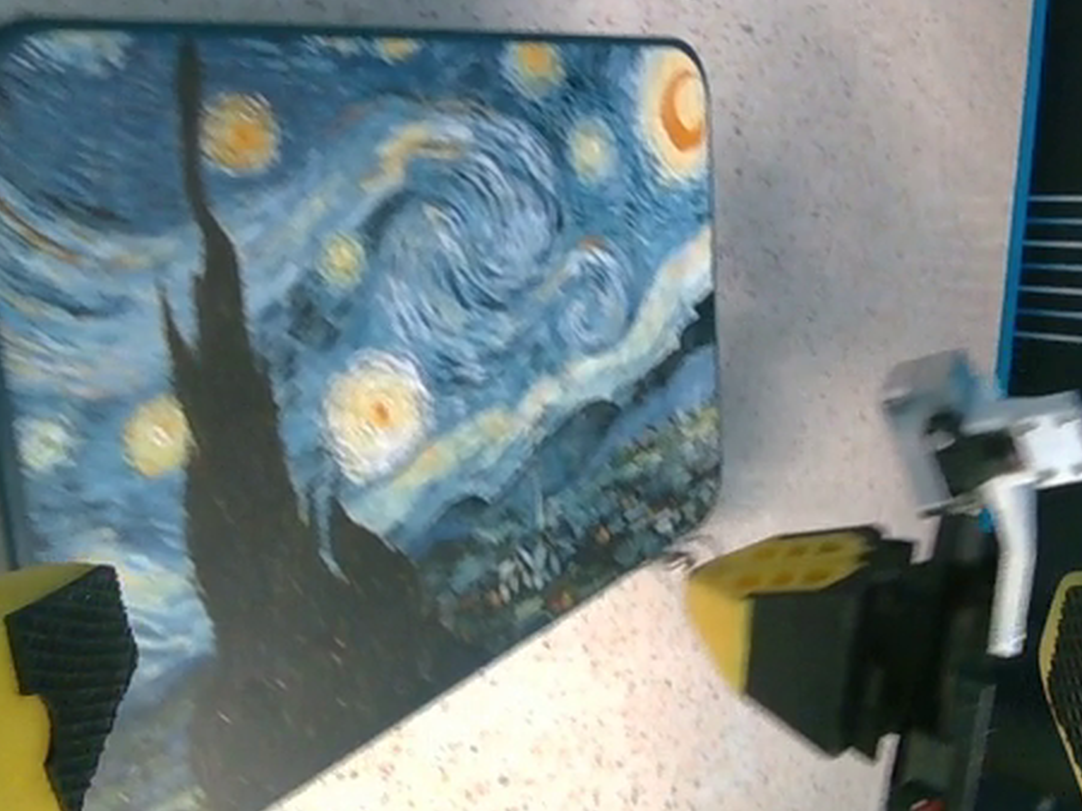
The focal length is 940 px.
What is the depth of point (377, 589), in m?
0.169
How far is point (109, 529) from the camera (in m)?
0.133
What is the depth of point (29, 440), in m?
0.124
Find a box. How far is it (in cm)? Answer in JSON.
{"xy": [339, 394], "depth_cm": 16.1}
